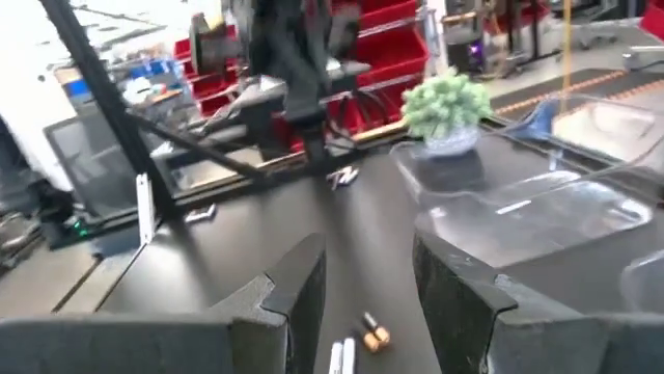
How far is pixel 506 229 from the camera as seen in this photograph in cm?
39.5

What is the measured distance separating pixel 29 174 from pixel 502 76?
4.725 metres

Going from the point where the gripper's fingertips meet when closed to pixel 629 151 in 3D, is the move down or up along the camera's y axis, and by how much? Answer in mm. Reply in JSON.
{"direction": "up", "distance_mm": 72}

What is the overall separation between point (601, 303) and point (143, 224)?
0.725 m

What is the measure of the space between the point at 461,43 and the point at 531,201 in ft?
13.351

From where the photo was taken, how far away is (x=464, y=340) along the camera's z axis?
71 millimetres

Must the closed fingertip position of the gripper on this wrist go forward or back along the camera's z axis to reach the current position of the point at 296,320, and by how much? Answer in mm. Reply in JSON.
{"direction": "back", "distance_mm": 45}

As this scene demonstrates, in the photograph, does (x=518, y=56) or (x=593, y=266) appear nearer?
(x=593, y=266)

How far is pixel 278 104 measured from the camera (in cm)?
103.3

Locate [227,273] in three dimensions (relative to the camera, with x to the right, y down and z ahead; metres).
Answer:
(-0.154, 0.119, 0.472)

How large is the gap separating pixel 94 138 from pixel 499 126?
2.544 m

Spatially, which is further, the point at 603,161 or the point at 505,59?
the point at 505,59

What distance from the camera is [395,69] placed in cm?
181.8

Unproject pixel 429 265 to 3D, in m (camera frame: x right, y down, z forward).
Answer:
(0.024, 0.020, 0.089)

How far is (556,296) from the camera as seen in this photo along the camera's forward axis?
0.297 m

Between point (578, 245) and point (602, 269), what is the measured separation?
0.037 m

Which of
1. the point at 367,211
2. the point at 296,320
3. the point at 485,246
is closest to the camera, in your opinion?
the point at 296,320

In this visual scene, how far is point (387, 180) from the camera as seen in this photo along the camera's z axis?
1.963ft

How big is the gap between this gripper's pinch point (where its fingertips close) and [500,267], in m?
0.292

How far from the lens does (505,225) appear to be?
40.1cm

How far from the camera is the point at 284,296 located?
6.4cm

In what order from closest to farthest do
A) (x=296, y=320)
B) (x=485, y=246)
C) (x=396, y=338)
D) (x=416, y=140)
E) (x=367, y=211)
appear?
(x=296, y=320) < (x=396, y=338) < (x=485, y=246) < (x=367, y=211) < (x=416, y=140)

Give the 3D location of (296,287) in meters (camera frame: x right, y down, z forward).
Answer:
(-0.008, 0.020, 0.068)

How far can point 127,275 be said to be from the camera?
0.544m

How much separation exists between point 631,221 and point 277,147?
2.922 feet

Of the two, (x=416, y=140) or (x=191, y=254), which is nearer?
(x=191, y=254)

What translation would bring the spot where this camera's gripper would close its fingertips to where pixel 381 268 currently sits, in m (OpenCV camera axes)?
(0.041, 0.074, 0.285)
